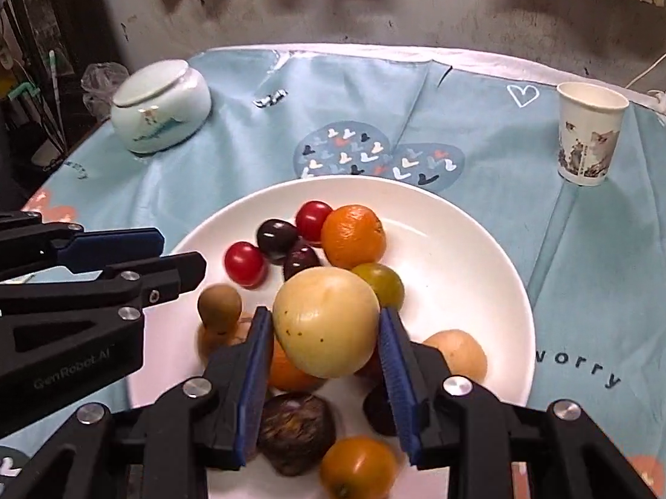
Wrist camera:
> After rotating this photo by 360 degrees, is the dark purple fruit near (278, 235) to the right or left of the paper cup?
left
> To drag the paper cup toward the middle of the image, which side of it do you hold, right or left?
left
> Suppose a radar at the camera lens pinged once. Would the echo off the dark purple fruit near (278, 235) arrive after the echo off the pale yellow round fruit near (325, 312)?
yes
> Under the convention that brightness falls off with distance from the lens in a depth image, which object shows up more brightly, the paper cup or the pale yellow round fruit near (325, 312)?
the pale yellow round fruit
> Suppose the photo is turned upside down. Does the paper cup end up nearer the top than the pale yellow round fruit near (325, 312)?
no
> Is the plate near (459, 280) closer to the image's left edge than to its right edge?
no
